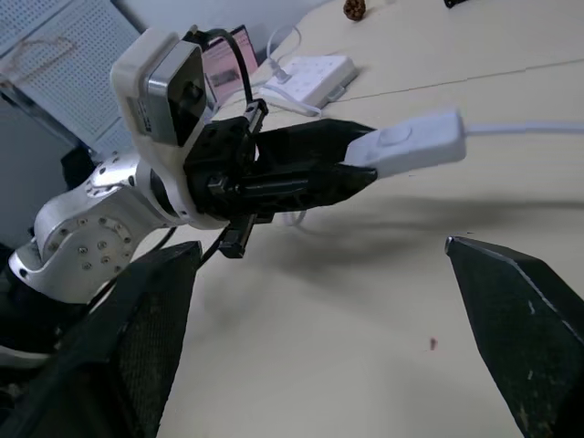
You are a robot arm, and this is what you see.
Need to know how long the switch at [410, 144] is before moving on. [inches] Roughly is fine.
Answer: 2 inches.
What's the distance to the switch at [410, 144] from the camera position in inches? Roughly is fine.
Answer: 6 inches.
